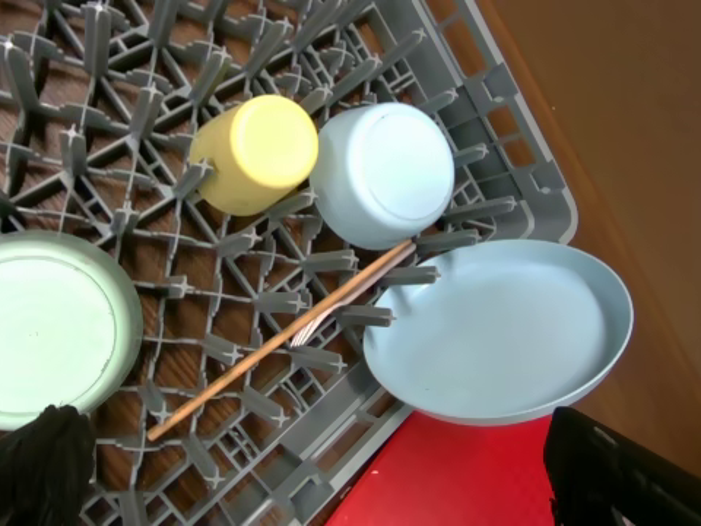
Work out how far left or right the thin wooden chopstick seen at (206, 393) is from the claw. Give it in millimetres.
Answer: left by 78 mm
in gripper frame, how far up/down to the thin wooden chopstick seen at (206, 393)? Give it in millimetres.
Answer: down by 153 mm
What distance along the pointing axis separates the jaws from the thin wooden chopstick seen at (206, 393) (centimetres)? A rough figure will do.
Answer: roughly 18 cm
